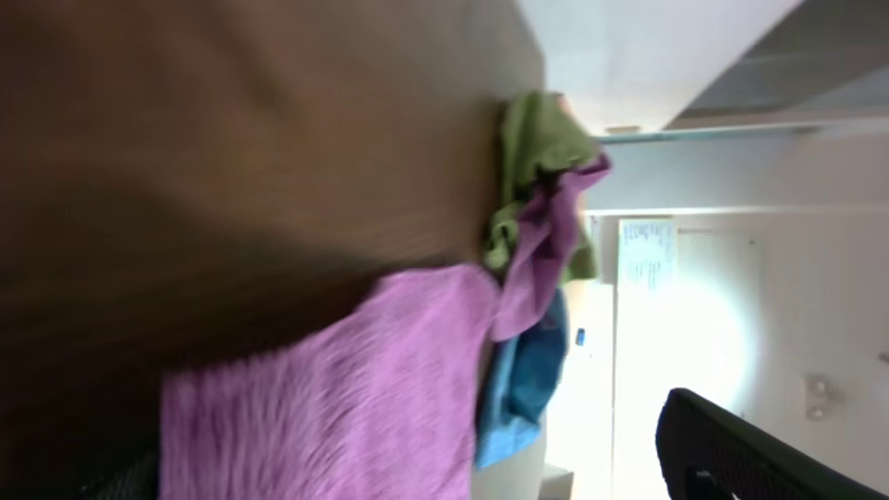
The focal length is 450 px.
Could you work out how the purple cloth located at <547, 215> must move to reach the blue cloth located at <529, 356>, in terms of the camera's left/right, up/down and forward/back?
=> 18 mm left, 148 mm down, 2 mm forward.
Given a maximum fingertip travel of 200 mm, is the lime-green cloth located at <547, 145> out of reach of the gripper?
=> Yes.
